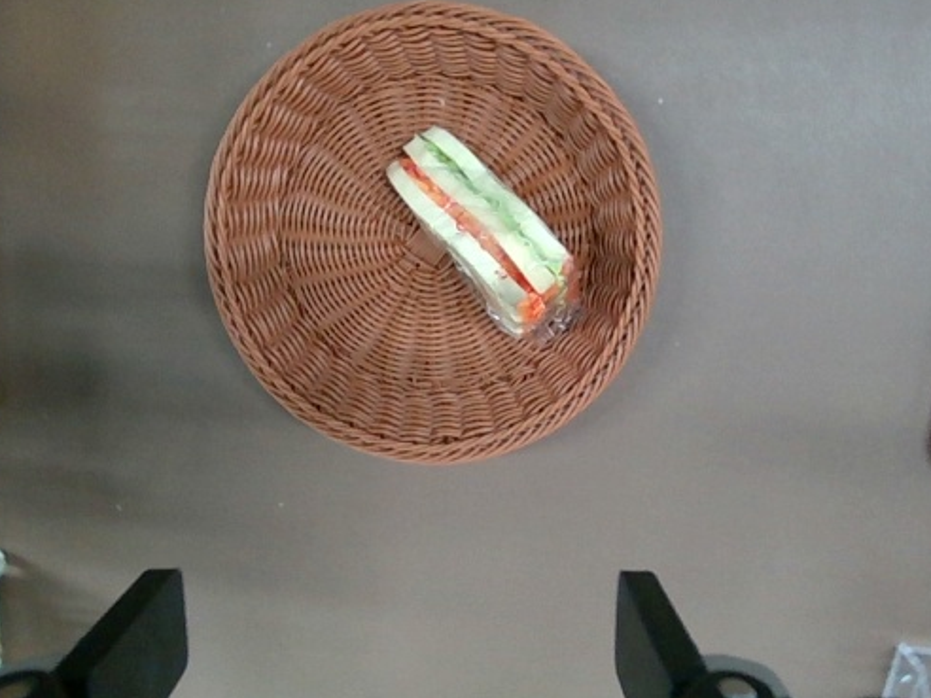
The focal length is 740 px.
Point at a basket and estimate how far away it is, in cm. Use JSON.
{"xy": [356, 322], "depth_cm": 52.8}
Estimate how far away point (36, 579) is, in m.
0.62
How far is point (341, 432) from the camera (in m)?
0.50
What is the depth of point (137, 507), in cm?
59.3
